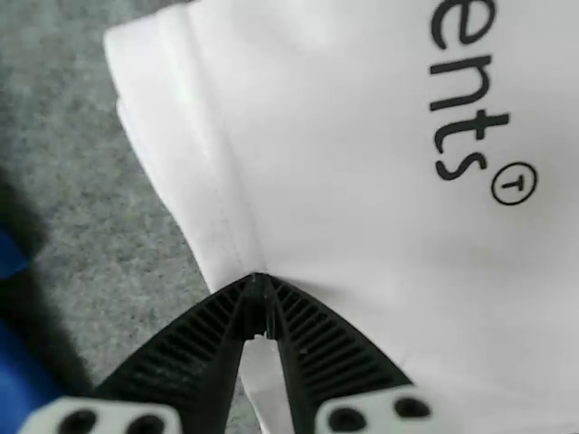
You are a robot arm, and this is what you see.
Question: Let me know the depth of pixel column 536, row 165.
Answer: 0.11 meters.

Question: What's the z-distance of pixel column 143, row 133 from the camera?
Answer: 0.11 meters.

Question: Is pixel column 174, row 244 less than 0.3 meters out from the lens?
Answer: Yep.

